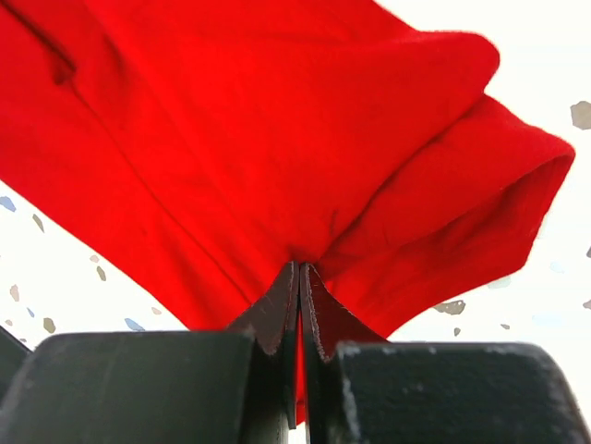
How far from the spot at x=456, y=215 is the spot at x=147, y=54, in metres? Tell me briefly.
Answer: Measured point to point, the spot at x=147, y=54 and the spot at x=456, y=215 are 0.169 m apart.
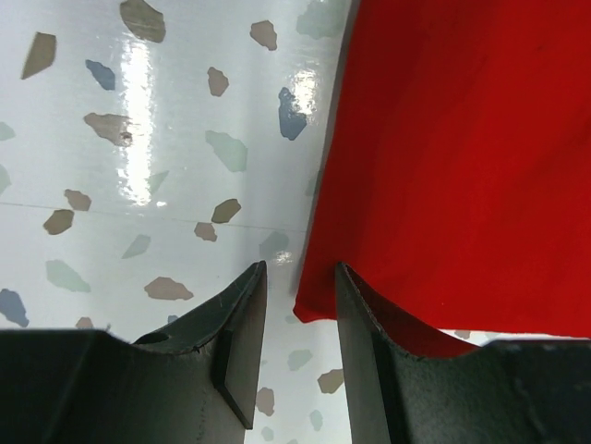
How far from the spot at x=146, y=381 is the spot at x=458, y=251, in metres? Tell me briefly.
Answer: Measured point to point, the spot at x=458, y=251 and the spot at x=146, y=381 are 0.157 m apart.
